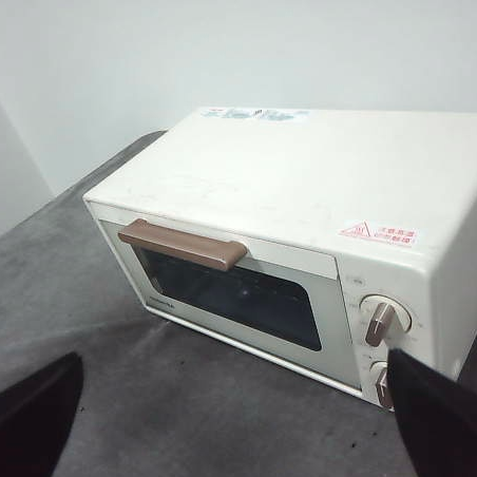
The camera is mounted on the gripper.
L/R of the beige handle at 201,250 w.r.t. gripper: left
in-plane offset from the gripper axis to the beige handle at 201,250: 1 in left and 3 in down
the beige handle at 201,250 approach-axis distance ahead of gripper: 10 in
